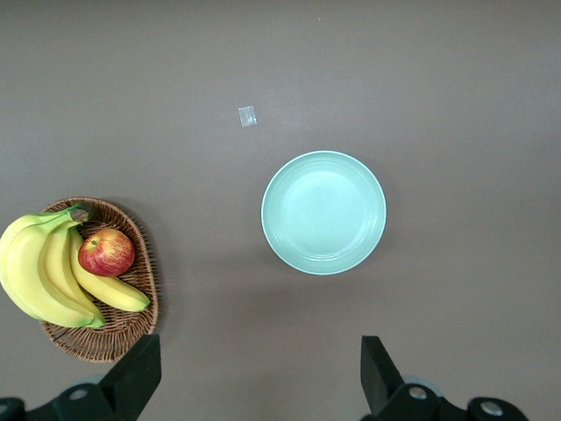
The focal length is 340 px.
How far back from the lens is the surface at [237, 110], in inches?
21.5
Camera distance of the surface at [147, 165], in inches?
22.0
For this image, determine the depth of the surface at [419, 350]. Give it in inches.
23.0
what depth is the surface at [232, 122] at
Give it in inches.
21.6
